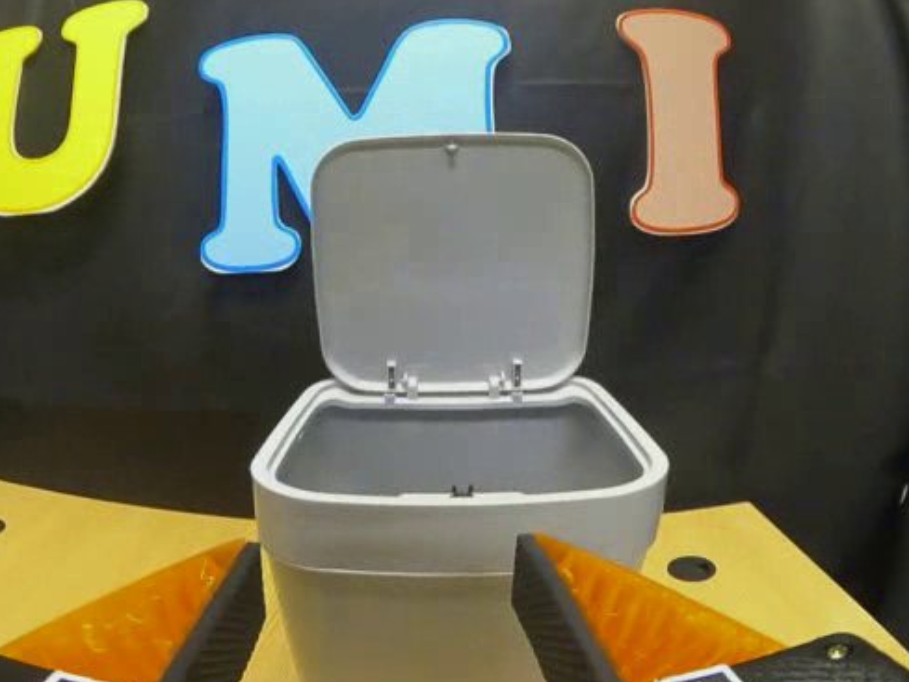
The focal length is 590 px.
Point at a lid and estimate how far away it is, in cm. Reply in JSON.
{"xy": [448, 209], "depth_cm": 37.9}
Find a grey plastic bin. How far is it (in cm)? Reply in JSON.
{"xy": [448, 450], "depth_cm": 41.7}
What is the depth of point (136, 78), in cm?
58.9
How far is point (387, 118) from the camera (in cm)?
56.8
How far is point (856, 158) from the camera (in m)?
0.55
